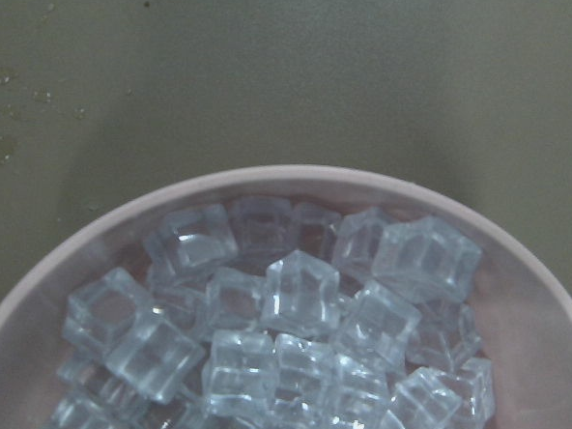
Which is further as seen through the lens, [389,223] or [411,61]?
[411,61]

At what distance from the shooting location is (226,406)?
0.159 m

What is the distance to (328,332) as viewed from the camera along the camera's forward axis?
0.523 feet

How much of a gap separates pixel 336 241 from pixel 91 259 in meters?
0.079

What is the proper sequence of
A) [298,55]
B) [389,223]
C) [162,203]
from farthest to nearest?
[298,55] > [389,223] > [162,203]

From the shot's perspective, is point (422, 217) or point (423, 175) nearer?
point (422, 217)

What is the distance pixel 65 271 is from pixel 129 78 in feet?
0.360

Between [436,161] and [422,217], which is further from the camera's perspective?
[436,161]

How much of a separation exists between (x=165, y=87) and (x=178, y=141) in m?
0.025

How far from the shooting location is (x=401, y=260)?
0.145m

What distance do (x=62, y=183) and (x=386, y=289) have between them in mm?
156

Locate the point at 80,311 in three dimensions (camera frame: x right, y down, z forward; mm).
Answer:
(-69, 33, 151)

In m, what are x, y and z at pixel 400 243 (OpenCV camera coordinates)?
(0.037, 0.010, 0.144)

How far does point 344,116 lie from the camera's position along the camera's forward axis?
0.212m

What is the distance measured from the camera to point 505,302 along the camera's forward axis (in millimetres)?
151

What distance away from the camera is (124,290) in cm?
15.9

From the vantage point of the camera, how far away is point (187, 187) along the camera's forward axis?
0.116m

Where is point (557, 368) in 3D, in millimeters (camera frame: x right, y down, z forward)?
(88, 50, 143)

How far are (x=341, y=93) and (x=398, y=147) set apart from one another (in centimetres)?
3.8

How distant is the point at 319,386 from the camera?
16.1 centimetres

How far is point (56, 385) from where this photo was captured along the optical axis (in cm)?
16.2

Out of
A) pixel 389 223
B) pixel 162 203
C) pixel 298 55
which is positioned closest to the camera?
pixel 162 203

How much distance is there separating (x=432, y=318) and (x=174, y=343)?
9.6cm
